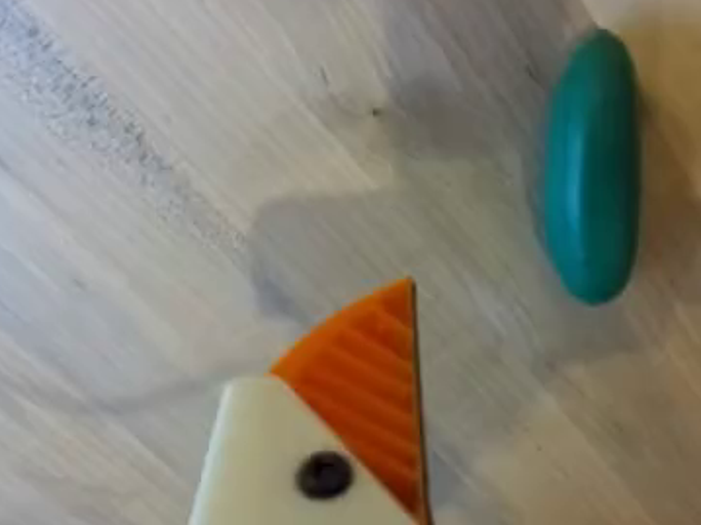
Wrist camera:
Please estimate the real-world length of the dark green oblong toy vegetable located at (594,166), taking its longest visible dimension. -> 3.6 in.
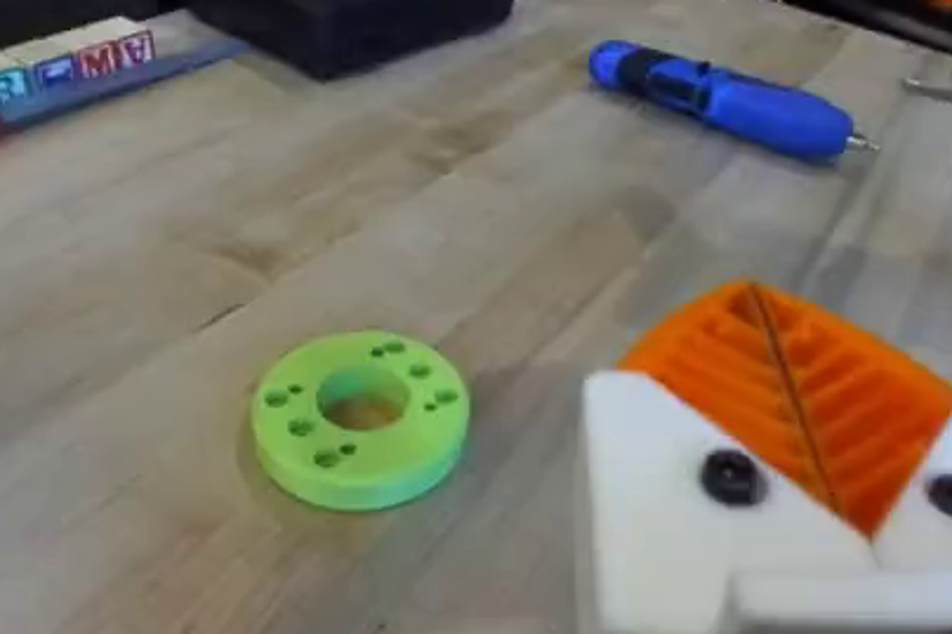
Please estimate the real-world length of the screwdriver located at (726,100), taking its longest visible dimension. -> 8.2 in.
